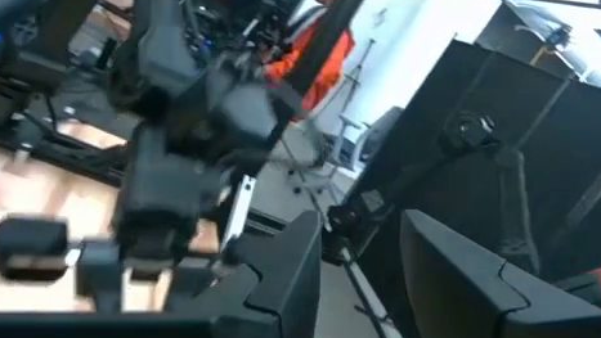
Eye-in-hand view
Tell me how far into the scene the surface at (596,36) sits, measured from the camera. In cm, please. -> 354.8 centimetres.
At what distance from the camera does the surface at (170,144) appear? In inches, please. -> 11.7 inches.
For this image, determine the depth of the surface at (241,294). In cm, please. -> 6.4 centimetres.
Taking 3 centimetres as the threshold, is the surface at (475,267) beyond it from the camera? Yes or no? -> Yes.
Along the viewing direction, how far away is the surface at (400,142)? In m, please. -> 2.897 metres.
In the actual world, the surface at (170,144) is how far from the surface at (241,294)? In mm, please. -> 250 millimetres.
